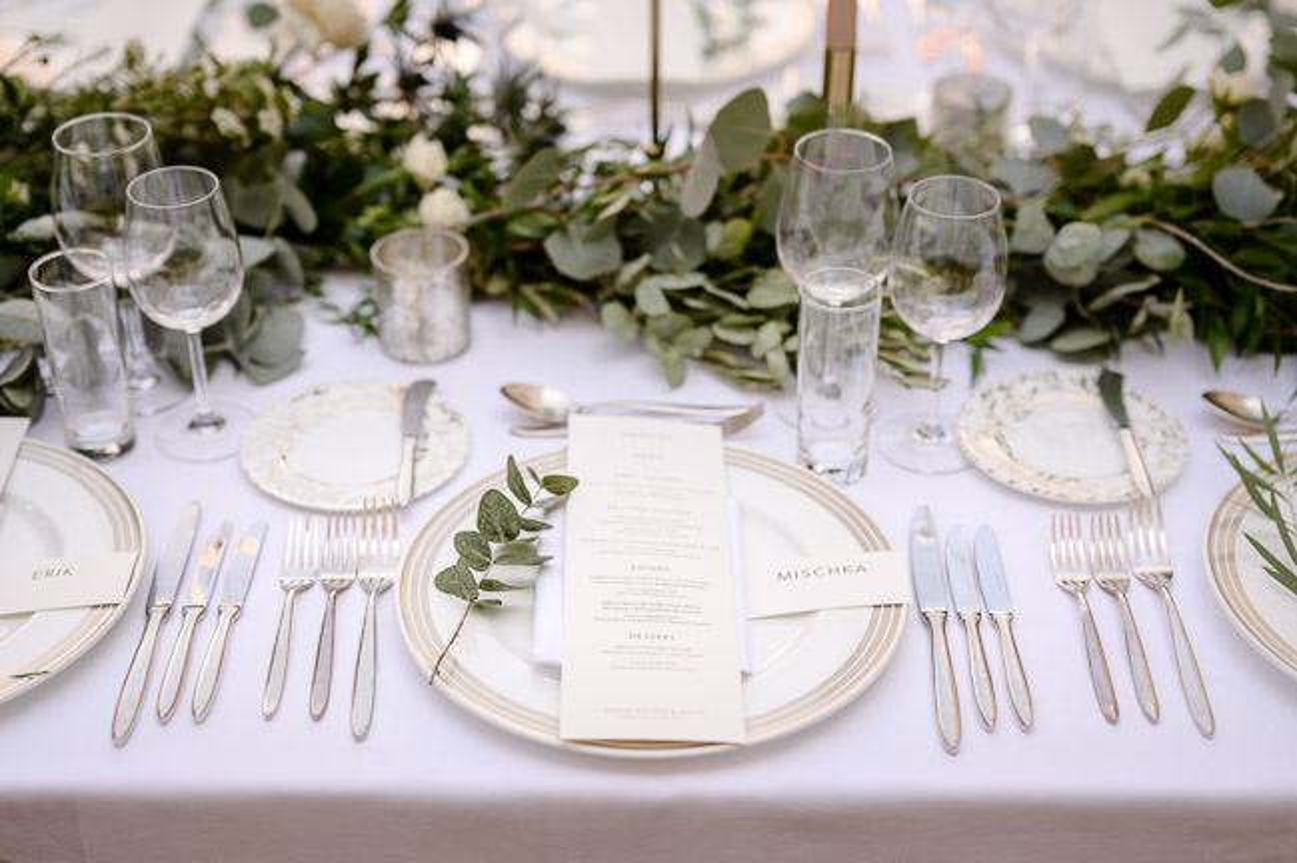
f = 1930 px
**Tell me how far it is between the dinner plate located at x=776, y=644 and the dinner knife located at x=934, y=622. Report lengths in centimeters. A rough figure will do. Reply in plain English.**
About 10 centimeters, straight-line.

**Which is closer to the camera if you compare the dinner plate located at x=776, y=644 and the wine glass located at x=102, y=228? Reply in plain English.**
The dinner plate, I think.

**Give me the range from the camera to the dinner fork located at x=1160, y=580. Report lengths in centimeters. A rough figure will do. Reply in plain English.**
122 centimeters or so.

